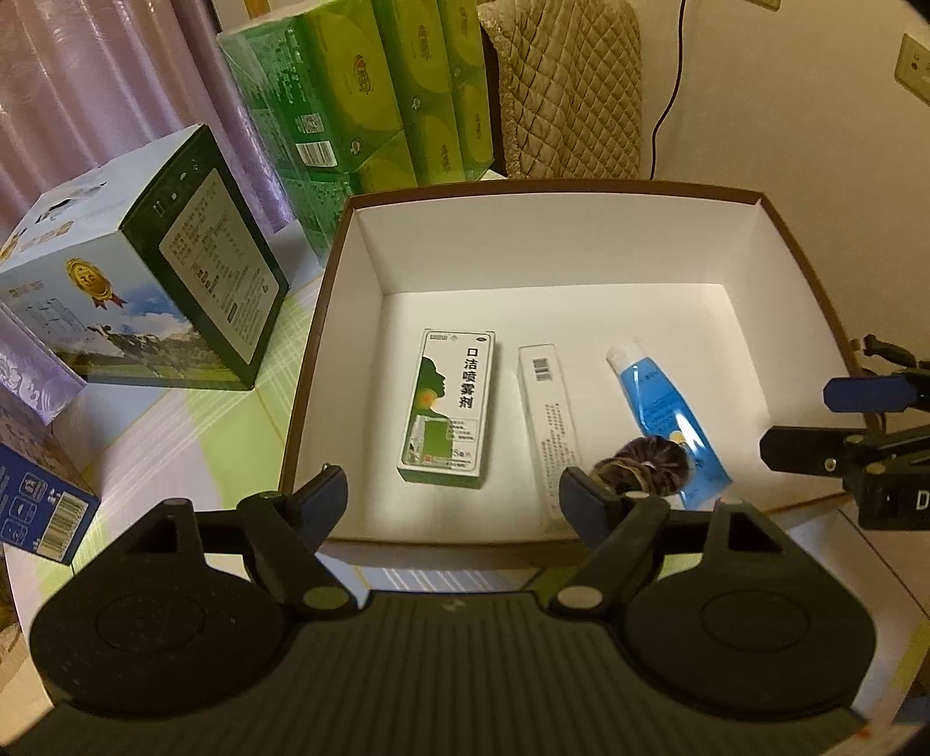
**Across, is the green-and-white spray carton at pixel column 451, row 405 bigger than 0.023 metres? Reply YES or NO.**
YES

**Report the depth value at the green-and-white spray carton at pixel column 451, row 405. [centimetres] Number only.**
30

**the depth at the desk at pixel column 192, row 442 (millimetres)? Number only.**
335

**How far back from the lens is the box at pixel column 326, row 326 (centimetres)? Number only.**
25

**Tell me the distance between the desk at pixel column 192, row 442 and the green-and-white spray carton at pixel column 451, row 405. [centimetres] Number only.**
24

